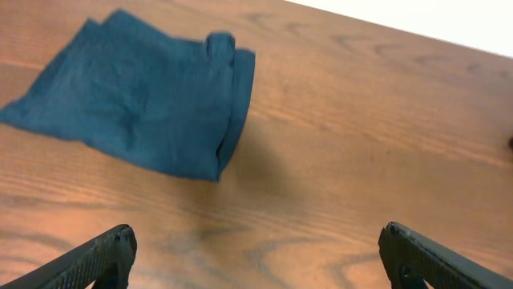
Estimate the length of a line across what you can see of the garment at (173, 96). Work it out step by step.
Real span: about 32.0 cm
Opposite edges: (50, 62), (245, 116)
Span in the image = sqrt((245 - 50)^2 + (116 - 62)^2) = 202 px
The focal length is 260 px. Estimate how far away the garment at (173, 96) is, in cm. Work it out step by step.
Distance from the camera = focal length * real span / span in the image = 260 * 32.0 / 202 = 41.2 cm
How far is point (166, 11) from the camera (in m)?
0.526
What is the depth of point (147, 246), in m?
0.318
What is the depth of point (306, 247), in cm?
35.1
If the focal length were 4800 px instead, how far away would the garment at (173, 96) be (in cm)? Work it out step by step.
Distance from the camera = focal length * real span / span in the image = 4800 * 32.0 / 202 = 760.4 cm
